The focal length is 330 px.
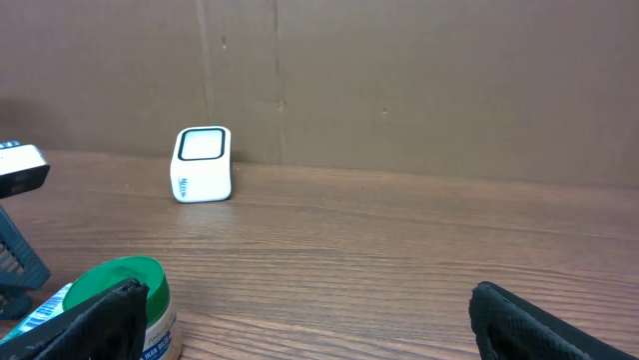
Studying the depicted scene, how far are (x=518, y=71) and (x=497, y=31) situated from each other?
7.4cm

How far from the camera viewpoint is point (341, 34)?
1.785ft

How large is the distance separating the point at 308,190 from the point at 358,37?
0.889 feet

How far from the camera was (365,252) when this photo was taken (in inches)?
16.06

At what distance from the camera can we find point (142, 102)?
660mm

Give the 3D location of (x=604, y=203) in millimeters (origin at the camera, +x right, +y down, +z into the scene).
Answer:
(473, 41, 526)

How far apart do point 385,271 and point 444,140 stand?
1.033 ft

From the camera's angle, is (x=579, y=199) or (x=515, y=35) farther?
(x=579, y=199)

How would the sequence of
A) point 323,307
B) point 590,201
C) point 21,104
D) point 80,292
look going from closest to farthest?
1. point 80,292
2. point 323,307
3. point 590,201
4. point 21,104

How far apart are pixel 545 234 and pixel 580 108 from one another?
0.239 metres

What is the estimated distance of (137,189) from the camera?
21.93 inches

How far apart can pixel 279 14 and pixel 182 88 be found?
24.0 centimetres

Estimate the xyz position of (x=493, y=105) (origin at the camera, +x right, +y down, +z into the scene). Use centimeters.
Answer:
(30.2, -12.5, 54.8)

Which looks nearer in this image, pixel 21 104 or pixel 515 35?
pixel 515 35

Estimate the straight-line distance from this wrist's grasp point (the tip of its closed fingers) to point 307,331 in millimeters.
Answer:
233

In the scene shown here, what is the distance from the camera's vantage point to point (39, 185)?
0.299 metres

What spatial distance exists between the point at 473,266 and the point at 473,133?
0.917 feet

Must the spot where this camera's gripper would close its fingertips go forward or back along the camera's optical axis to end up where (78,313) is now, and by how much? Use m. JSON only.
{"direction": "back", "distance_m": 0.024}

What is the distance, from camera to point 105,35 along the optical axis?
617mm

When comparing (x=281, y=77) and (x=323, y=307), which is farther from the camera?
(x=281, y=77)

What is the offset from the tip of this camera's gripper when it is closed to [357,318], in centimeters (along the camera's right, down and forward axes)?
(4.1, 10.2, 22.1)

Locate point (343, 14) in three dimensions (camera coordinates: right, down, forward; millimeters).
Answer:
(45, -270, 530)

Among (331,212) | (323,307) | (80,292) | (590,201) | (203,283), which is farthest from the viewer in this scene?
(590,201)

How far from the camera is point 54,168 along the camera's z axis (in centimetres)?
63.5

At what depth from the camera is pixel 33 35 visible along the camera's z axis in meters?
0.643

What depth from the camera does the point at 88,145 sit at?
728mm

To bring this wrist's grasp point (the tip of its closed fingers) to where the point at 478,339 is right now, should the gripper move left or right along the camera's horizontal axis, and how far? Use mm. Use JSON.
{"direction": "right", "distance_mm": 46}
